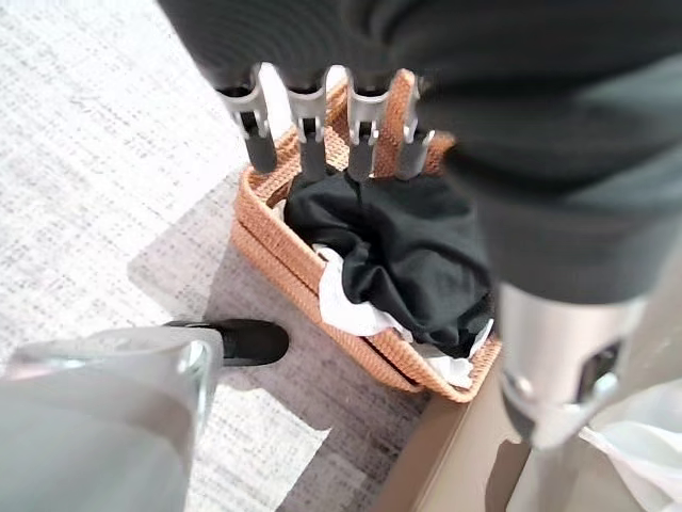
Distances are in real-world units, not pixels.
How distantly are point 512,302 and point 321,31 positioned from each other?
0.215 ft

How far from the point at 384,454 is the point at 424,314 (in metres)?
0.32

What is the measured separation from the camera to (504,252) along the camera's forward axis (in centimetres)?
6.4

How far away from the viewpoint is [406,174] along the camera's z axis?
0.17 metres

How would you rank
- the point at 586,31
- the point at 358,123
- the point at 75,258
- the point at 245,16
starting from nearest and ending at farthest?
the point at 586,31 < the point at 245,16 < the point at 358,123 < the point at 75,258

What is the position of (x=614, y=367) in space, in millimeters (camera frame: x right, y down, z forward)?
(58, 20, 73)

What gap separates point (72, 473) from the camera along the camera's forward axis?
0.12m

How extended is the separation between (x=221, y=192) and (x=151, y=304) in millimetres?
201

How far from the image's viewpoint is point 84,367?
0.544 feet

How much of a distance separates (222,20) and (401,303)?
281mm

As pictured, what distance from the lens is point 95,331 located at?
453 mm

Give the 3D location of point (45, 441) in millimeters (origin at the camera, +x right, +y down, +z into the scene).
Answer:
(-113, 62, 123)

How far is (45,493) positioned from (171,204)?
47.8 centimetres

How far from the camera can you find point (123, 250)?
1.587 feet

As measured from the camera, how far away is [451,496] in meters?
0.33

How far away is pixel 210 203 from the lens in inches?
20.91

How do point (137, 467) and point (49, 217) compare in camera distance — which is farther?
point (49, 217)

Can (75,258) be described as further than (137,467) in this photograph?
Yes

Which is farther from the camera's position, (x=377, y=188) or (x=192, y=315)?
(x=192, y=315)

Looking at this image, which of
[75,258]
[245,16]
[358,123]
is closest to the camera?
[245,16]

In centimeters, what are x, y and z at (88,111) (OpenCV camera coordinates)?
(-39.9, -25.2, 51.1)

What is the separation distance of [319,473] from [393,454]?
123 millimetres

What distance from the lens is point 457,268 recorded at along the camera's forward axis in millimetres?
374
